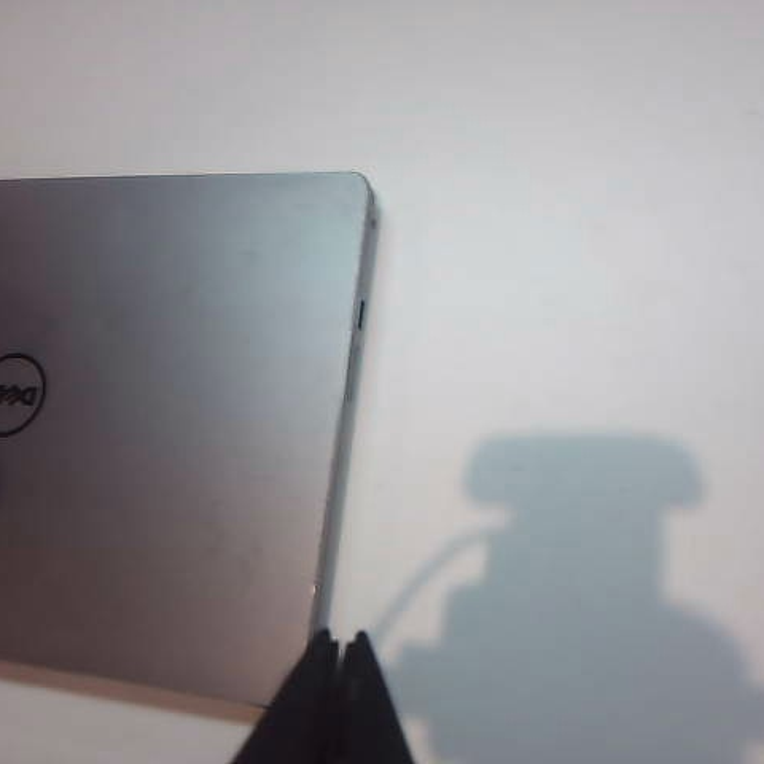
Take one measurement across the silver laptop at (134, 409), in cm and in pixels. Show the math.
True span: about 22.9 cm
Opposite edges: (134, 177), (134, 682)
Span in the image = 682 - 177 = 505 px
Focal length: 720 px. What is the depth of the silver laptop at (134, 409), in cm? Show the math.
Distance from the camera = focal length * true span / span in the image = 720 * 22.9 / 505 = 32.6 cm
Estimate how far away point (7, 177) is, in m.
0.402
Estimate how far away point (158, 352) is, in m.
0.325
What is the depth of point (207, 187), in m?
0.343
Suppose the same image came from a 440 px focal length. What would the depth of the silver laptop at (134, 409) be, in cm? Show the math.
Distance from the camera = focal length * true span / span in the image = 440 * 22.9 / 505 = 20.0 cm
